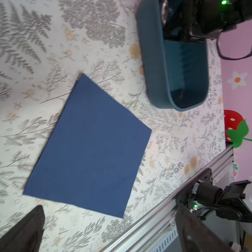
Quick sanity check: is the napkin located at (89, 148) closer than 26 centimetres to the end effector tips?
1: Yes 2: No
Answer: 1: Yes
